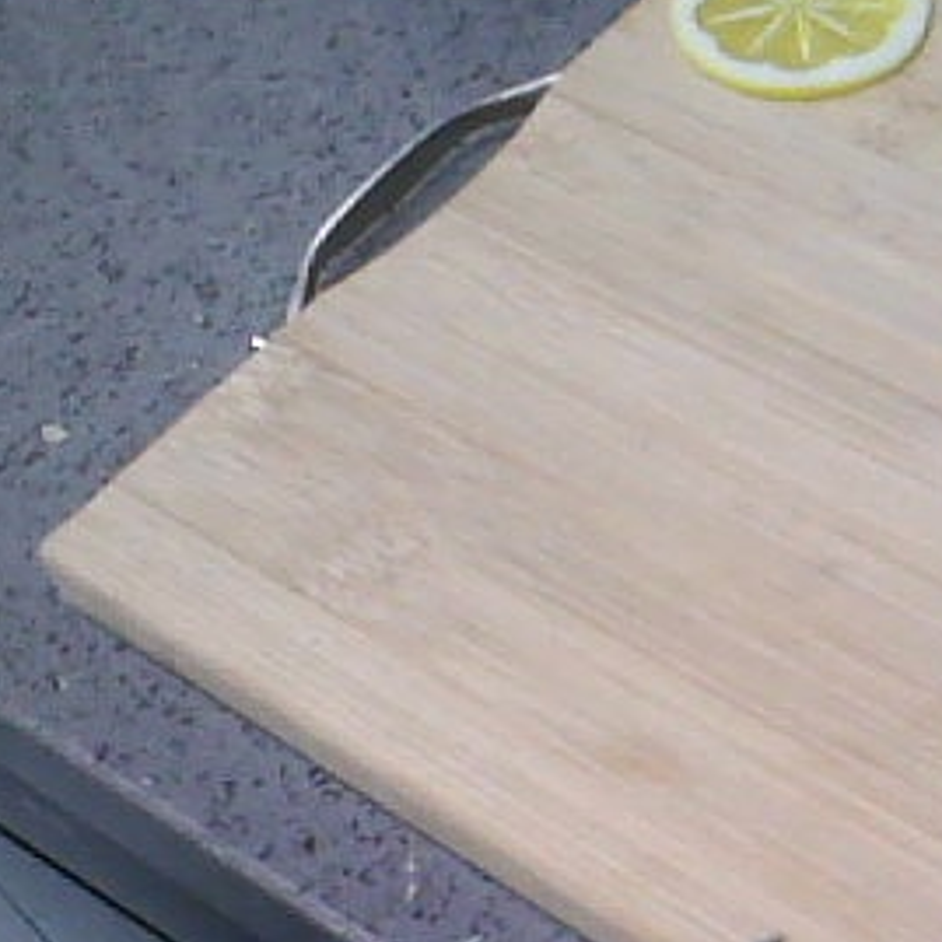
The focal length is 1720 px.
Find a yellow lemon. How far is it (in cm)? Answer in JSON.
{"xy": [789, 12], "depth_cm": 39.0}
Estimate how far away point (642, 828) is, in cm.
28.6
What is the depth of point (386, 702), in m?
0.302
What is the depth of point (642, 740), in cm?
29.5
